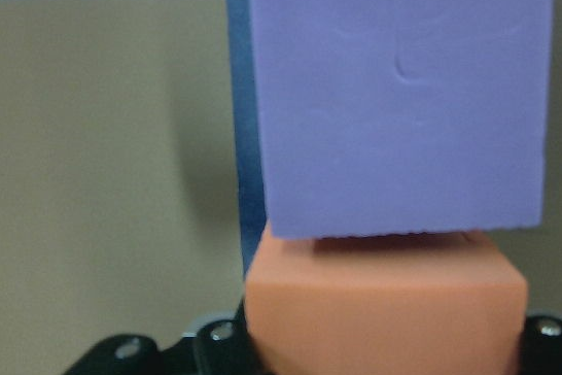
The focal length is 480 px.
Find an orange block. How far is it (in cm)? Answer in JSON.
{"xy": [382, 325], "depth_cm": 10.6}
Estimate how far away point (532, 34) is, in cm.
8.8
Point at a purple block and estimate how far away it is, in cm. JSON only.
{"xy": [402, 44], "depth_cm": 8.9}
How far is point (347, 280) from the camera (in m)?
0.105
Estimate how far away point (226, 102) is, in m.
0.162
